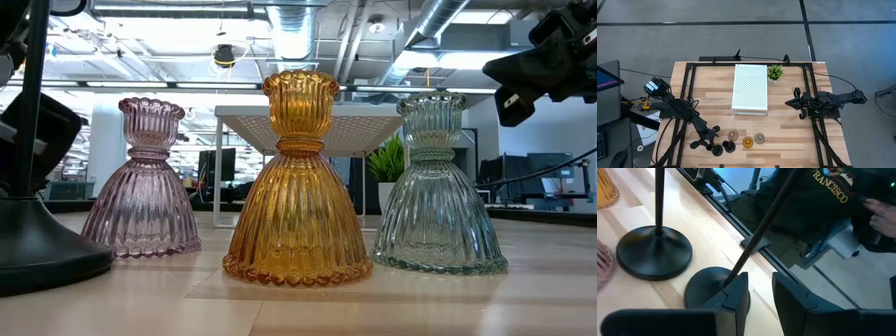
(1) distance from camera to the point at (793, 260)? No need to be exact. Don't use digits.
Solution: Twenty-eight inches
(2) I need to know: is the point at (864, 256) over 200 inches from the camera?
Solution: No
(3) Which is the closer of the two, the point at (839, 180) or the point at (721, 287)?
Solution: The point at (721, 287)
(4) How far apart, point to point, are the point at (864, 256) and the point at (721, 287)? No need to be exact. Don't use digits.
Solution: One hundred eighteen inches
